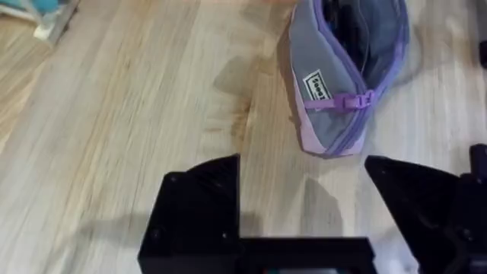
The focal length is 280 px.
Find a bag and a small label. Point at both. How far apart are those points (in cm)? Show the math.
Bag: pixel (347, 87), depth ≈ 25.8 cm
Small label: pixel (318, 92), depth ≈ 28.6 cm
Offset across the image ≈ 1.9 cm
Depth offset = 28.6 − 25.8 = 2.8 cm
Distance = √(offset across the image² + depth offset²) = √(1.9² + 2.8²) = 3.4 cm
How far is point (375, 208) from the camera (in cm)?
31.1
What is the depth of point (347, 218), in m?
0.302
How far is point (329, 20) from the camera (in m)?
0.340
